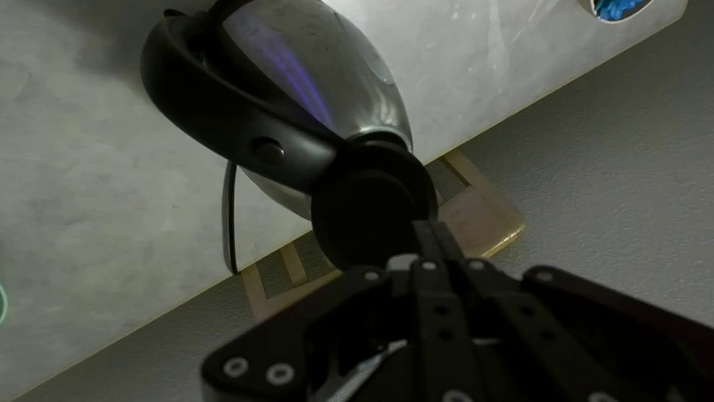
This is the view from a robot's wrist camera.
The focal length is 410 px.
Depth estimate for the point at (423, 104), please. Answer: 557 millimetres.
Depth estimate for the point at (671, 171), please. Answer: 655 millimetres.
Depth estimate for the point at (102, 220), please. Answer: 465 millimetres.
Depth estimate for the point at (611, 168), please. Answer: 680 millimetres.
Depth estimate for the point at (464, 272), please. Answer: 125 millimetres.
